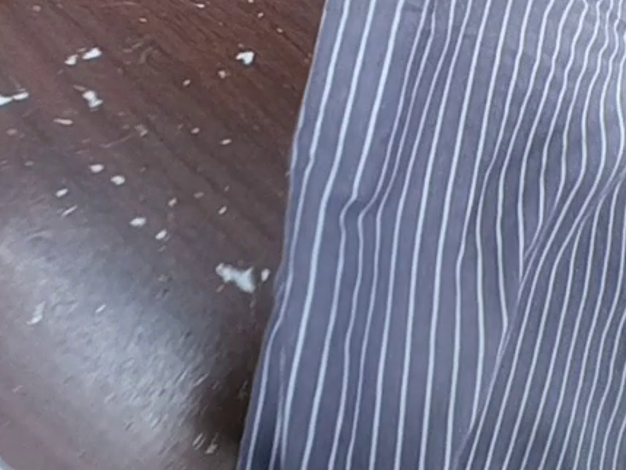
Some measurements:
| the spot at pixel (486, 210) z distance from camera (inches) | 5.7 |
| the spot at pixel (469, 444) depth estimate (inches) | 5.5 |
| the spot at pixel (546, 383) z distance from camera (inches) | 5.6 |
